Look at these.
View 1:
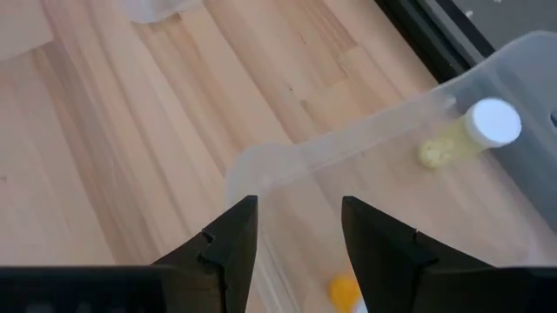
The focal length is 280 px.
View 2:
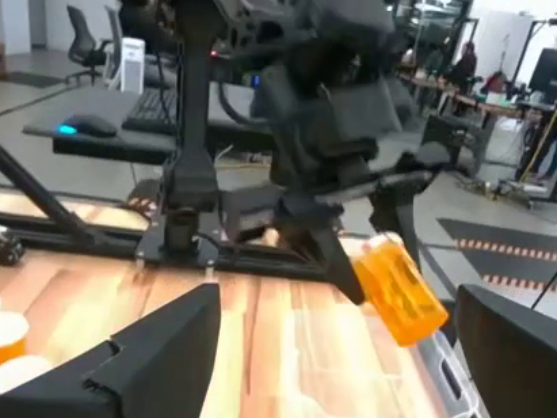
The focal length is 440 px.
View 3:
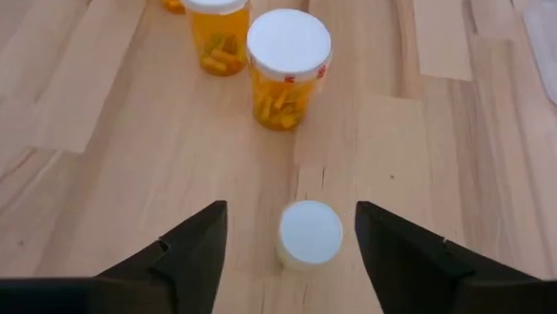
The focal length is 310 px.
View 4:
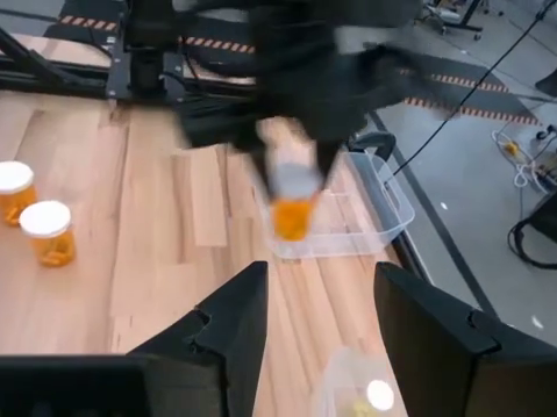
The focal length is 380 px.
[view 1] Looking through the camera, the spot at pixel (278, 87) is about 221 millimeters away.
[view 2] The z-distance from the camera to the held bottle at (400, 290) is 283 millimeters.
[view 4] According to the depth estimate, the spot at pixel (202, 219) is 522 millimeters from the camera.
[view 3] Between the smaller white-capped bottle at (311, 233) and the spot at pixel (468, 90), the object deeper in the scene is the spot at pixel (468, 90).
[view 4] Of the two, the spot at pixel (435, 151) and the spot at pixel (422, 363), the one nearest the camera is the spot at pixel (422, 363).
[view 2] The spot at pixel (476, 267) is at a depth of 2780 millimeters.
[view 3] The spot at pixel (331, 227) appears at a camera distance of 130 millimeters.
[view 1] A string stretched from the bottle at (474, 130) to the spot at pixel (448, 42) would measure 101 millimeters.
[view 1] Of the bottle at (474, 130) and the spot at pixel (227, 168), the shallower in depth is the bottle at (474, 130).
